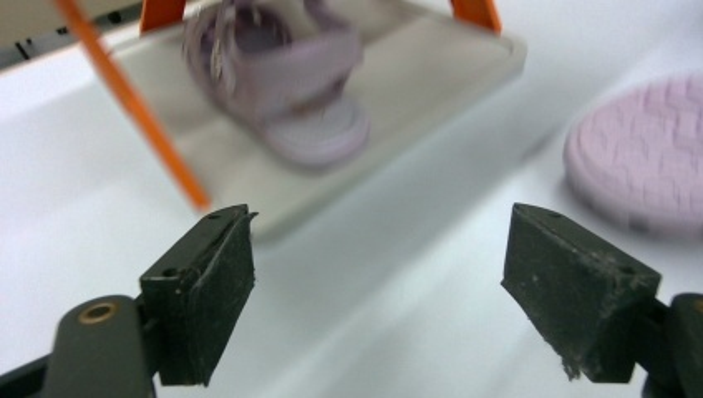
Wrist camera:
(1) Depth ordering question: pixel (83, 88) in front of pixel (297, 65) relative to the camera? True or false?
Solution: False
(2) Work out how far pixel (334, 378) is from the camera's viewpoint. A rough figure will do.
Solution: 0.13 m
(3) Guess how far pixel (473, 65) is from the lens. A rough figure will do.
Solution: 0.25 m
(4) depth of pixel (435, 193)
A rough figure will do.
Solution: 0.19 m
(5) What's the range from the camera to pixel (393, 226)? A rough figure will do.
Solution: 0.17 m
